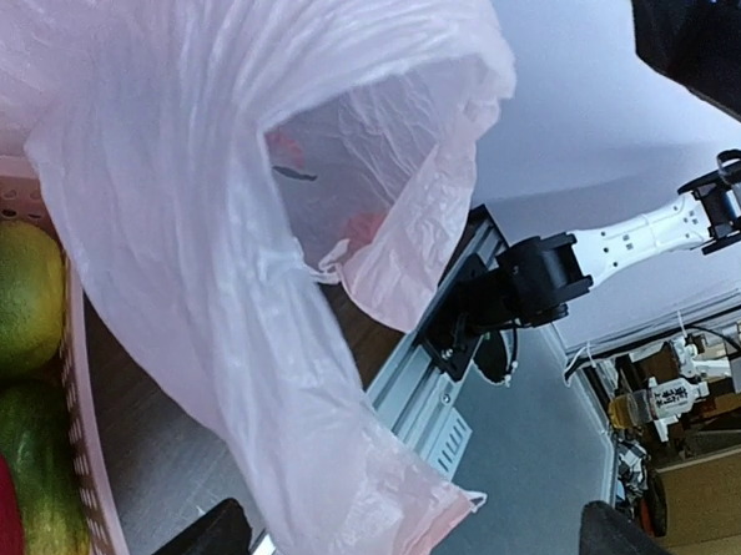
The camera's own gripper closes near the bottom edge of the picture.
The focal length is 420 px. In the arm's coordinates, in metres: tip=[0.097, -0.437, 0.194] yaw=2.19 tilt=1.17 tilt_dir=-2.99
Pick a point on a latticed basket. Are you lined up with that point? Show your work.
Latticed basket: pixel (81, 412)
Where the gripper would land if it went straight down: (184, 513)
Error right in the picture ≈ -0.074 m
Error up in the picture ≈ 0.027 m
Picture right, in the arm's axes = (cos(yaw), sin(yaw)) = (cos(2.19), sin(2.19)) = (-0.580, 0.814)
Picture up, in the arm's axes = (-sin(yaw), cos(yaw)) = (-0.814, -0.580)
Move = error right · picture right + error up · picture up = -0.074 · (-0.580, 0.814) + 0.027 · (-0.814, -0.580) = (0.021, -0.076) m
Goal = tip + move = (0.097, -0.437) + (0.021, -0.076) = (0.118, -0.513) m
Distance to move = √(0.021² + (-0.076)²) = 0.079 m
Lined up (within 0.02 m)? 0.079 ≥ 0.02, so no
